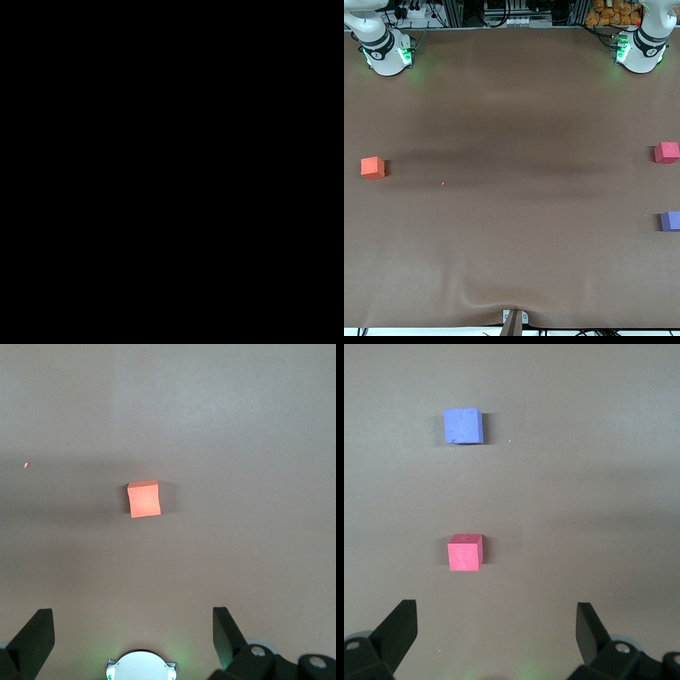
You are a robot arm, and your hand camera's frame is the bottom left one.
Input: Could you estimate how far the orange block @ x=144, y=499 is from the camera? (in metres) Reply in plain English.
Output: Somewhere near 0.539 meters.
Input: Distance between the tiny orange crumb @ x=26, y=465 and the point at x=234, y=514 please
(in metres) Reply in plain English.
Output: I get 0.471 meters.
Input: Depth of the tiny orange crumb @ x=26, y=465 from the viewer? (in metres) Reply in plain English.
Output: Estimated at 0.570 meters.
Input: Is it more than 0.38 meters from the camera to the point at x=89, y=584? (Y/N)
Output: Y
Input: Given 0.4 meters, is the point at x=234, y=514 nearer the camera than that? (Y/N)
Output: N
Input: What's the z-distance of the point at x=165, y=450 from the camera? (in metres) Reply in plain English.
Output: Its depth is about 0.574 meters.
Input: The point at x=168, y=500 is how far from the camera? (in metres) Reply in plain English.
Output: The camera is 0.607 meters from the point at x=168, y=500.
